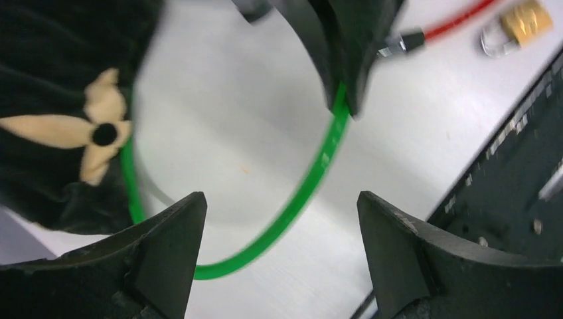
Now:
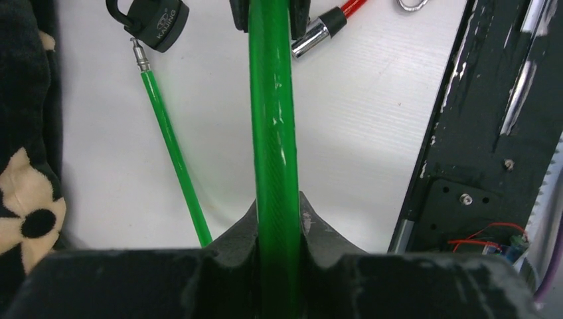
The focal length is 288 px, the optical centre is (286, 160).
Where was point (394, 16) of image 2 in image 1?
[471, 56]
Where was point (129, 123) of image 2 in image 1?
[201, 76]
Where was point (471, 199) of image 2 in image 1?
[487, 244]
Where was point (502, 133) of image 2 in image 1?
[542, 198]
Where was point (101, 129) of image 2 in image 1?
[177, 74]
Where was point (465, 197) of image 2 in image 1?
[482, 239]
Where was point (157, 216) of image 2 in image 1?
[197, 163]
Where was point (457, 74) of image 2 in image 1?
[516, 127]
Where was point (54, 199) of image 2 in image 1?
[122, 119]
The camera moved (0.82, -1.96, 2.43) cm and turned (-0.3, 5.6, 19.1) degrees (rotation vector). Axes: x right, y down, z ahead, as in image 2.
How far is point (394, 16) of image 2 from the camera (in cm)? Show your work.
Match in image 1: (471, 56)
Lens distortion: small
Without the rotation = (471, 56) rotated by (0.3, -5.6, -19.1) degrees = (393, 12)
Shift in y = 12 - 16 = -4 px, too small to triangulate
Depth by eye ~ 28.2 cm
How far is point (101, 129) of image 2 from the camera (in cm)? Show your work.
Match in image 1: (177, 74)
Lens distortion: small
Without the rotation = (177, 74) rotated by (0.3, -5.6, -19.1) degrees = (120, 115)
Shift in x = 120 - 101 = 19 px
Pixels from centre = 120 - 286 = -166 px
Depth = (focal length * move right - pixels from centre * move ahead) / shift = (288 * 0.82 - (-166) * 2.43) / 19 = (236.16 - (-403.38)) / 19 = 639.54 / 19 = 33.7 cm
